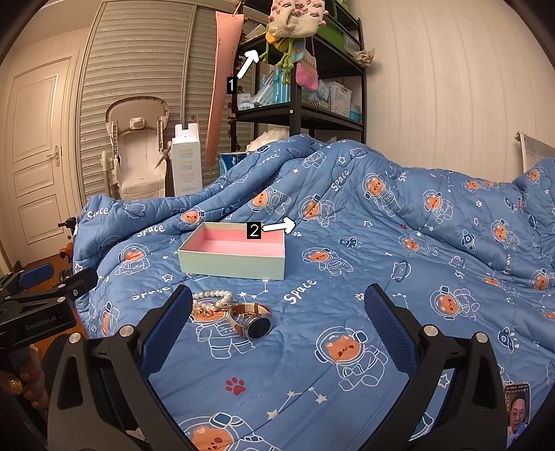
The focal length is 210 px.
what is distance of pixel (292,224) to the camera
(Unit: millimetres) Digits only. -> 580
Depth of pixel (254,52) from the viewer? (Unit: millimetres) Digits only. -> 986
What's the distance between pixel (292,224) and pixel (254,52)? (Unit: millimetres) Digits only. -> 1131
